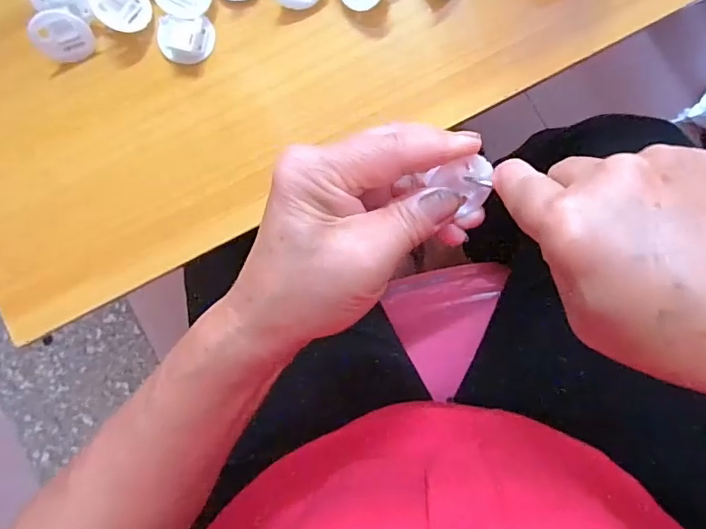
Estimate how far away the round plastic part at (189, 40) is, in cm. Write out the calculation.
Endpoints: (156, 39), (215, 39)
True span ≈ 3.5 cm
Span in the image = 215 - 156 = 59 px
Focal length ≈ 520 px
Depth = focal length × true span / span in the image = 520 × 3.5 / 59 = 30.8 cm
